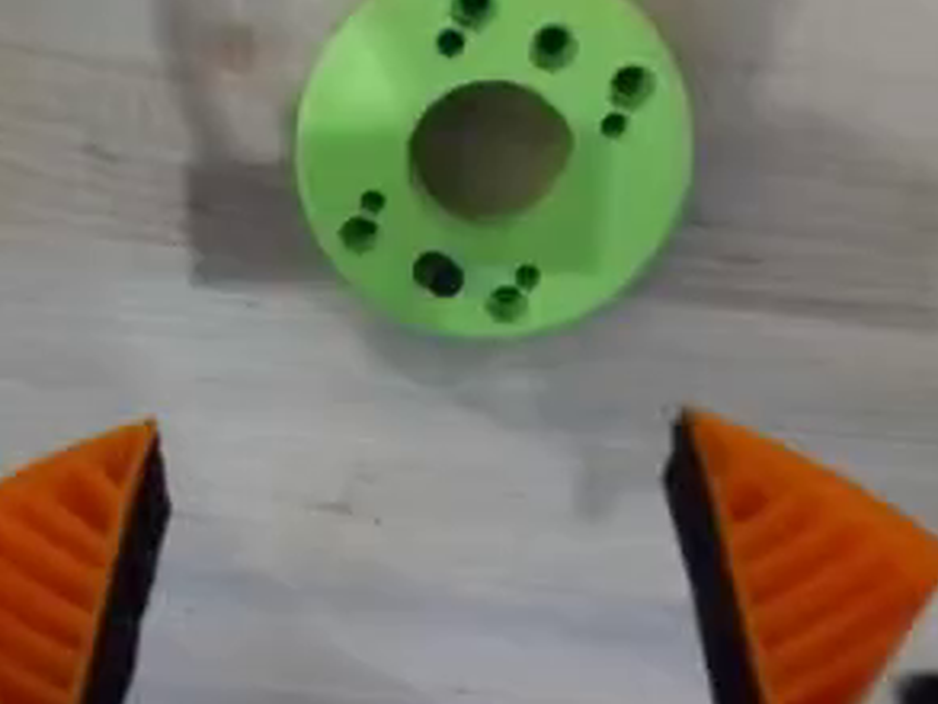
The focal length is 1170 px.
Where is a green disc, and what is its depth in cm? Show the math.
Position in the image: (497, 40)
Edge pixels: (299, 140), (689, 140)
Size in the image = 689 − 299 = 390 px
Real size ≈ 8.7 cm
Depth = focal length × real size / size in the image = 1170 × 8.7 / 390 = 26.1 cm
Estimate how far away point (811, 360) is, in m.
0.30
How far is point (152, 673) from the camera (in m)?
0.37
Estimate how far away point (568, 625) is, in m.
0.35
